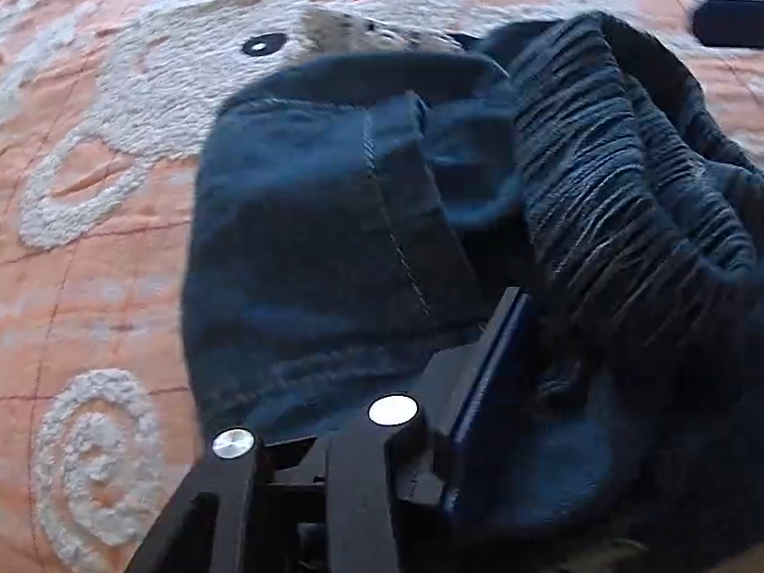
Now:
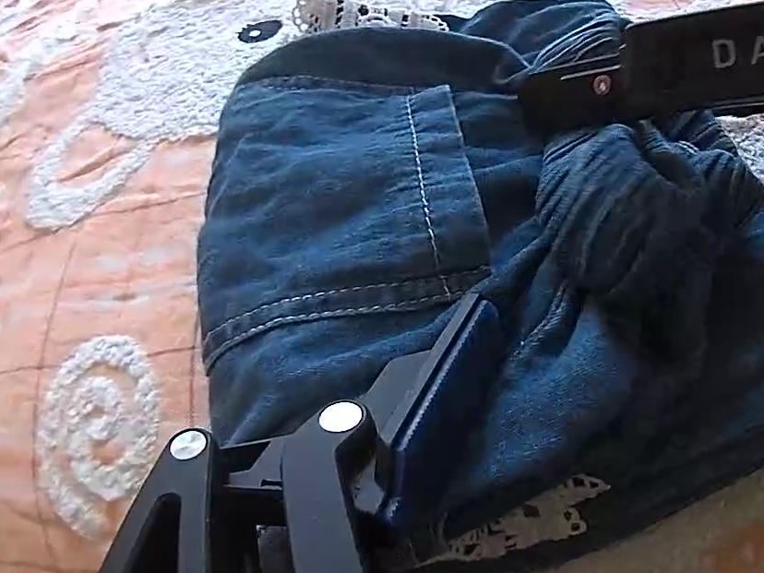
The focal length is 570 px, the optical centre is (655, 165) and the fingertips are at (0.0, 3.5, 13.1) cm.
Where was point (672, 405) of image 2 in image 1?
[703, 460]
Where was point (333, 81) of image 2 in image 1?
[319, 106]
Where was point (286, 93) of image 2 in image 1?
[272, 116]
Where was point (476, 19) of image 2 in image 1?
[489, 40]
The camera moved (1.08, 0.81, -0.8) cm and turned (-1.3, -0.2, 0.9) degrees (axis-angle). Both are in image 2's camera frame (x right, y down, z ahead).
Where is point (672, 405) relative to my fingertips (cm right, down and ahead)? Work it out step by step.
Same point in image 1: (703, 460)
Lens distortion: too large to triangulate
Depth by eye: about 12.7 cm
Right of the camera: about 0.4 cm
Down from the camera: about 5.7 cm
Offset = (right, down, depth) - fingertips = (0.4, 5.7, 12.7) - (0.0, 3.5, 13.1) = (0.4, 2.2, -0.4) cm
Between the fingers? no
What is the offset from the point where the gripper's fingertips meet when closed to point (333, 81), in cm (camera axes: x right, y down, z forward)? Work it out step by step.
Same point in image 1: (319, 106)
Lens distortion: too large to triangulate
Depth by eye: about 16.4 cm
Right of the camera: about -10.6 cm
Down from the camera: about -2.8 cm
Offset = (right, down, depth) - fingertips = (-10.6, -2.8, 16.4) - (0.0, 3.5, 13.1) = (-10.6, -6.3, 3.3) cm
Between the fingers? no
